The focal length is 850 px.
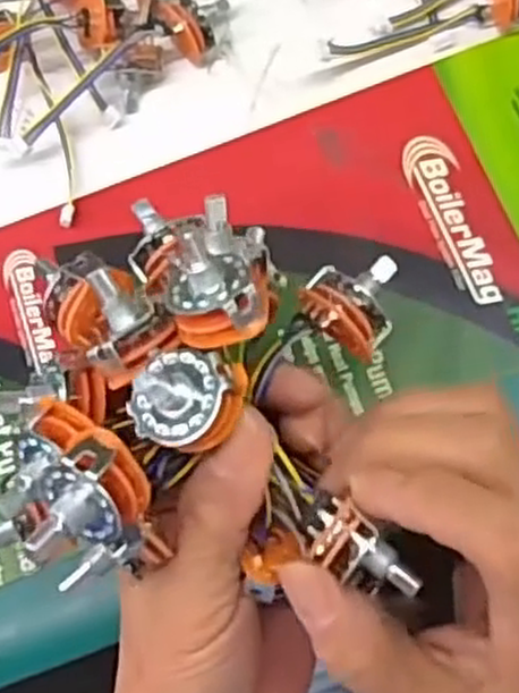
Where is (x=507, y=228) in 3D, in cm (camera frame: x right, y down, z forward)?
(10.0, -4.8, 33.6)

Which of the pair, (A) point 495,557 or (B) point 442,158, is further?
(B) point 442,158

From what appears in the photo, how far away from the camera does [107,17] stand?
0.357m

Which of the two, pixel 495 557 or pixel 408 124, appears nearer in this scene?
pixel 495 557

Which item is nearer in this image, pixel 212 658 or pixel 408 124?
pixel 212 658

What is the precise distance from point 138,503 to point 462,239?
18.5 centimetres

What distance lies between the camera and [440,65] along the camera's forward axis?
0.356m

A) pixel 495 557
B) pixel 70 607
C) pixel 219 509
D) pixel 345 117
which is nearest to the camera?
pixel 495 557

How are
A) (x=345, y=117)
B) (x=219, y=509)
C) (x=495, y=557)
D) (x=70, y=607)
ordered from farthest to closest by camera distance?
(x=345, y=117), (x=70, y=607), (x=219, y=509), (x=495, y=557)

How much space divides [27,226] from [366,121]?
0.150 metres

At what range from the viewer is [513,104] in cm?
34.6

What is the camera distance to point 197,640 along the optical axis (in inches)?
9.65

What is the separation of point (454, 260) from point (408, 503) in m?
0.148

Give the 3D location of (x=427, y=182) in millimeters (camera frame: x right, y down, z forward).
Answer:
(70, -68, 345)

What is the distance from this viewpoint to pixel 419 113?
1.157 ft

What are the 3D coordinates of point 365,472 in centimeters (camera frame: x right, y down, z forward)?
(2.8, 3.2, 22.5)

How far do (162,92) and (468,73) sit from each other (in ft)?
0.441

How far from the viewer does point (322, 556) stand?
9.04 inches

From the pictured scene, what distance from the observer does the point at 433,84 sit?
0.355 meters

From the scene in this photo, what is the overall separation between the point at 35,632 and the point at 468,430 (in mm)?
186

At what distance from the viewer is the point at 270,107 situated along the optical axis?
14.29 inches

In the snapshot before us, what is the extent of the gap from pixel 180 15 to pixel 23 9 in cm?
6.9

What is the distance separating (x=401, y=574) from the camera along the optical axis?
0.230m
